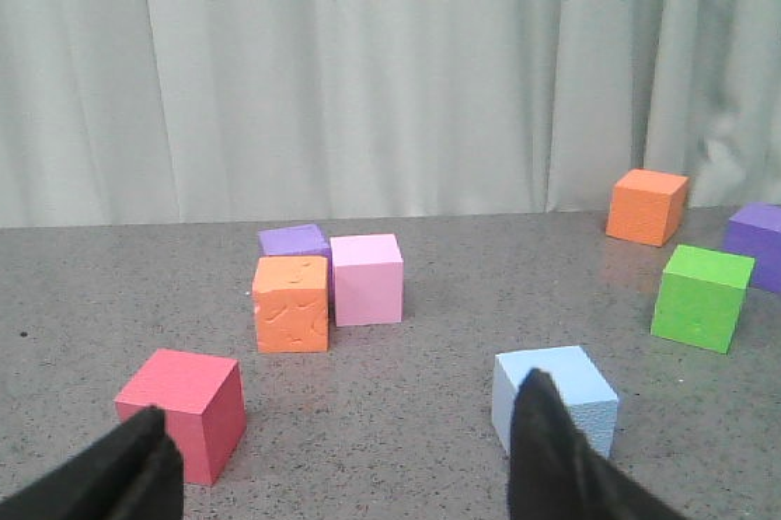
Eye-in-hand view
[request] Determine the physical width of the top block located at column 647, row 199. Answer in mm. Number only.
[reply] 76
